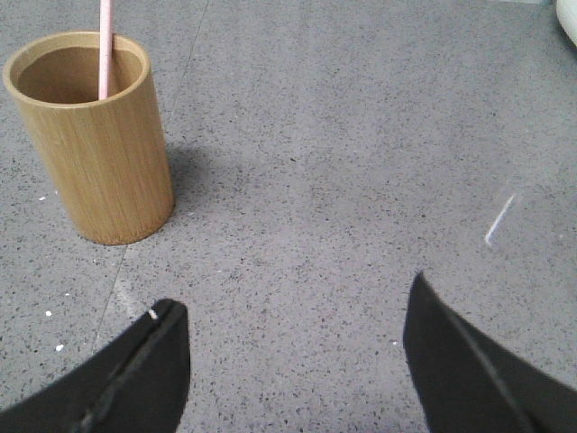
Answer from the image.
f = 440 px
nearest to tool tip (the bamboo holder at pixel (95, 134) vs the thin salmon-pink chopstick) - The bamboo holder
